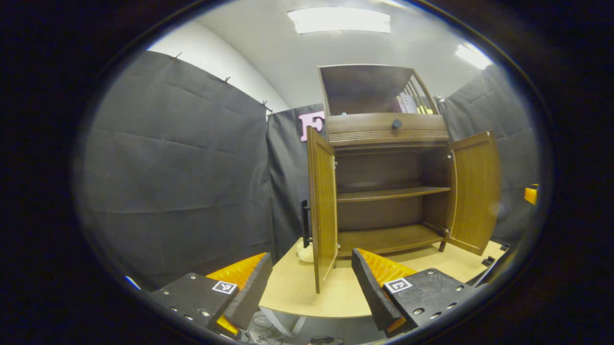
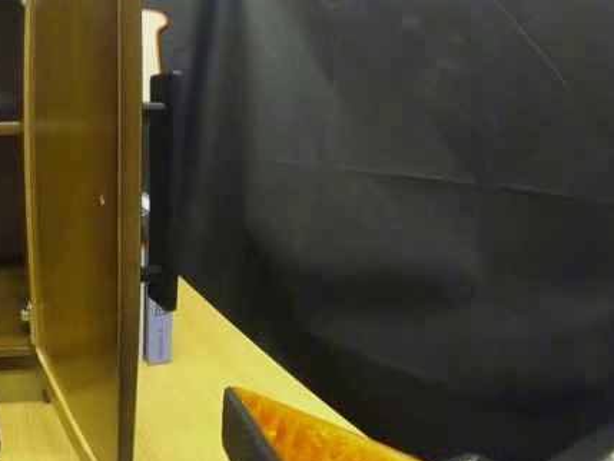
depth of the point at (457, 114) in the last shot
That's 64.0 centimeters.
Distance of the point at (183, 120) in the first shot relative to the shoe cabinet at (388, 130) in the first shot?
That's roughly 120.8 centimeters.
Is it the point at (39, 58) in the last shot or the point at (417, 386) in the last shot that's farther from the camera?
The point at (417, 386) in the last shot, by depth.
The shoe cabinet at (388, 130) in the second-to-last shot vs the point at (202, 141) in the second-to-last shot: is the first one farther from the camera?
no
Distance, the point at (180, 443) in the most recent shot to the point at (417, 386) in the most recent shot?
Around 42.3 centimeters, point to point.
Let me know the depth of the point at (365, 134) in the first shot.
Depth: 59.2 centimeters.
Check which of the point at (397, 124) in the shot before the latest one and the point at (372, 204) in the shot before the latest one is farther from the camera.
Farther: the point at (372, 204) in the shot before the latest one
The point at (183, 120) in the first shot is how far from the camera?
It's roughly 72.4 centimeters from the lens.
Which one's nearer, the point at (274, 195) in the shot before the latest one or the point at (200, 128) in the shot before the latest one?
The point at (200, 128) in the shot before the latest one is the nearer one.
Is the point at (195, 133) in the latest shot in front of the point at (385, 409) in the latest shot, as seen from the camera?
no
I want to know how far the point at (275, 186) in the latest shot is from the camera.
Close to 86.1 centimeters.
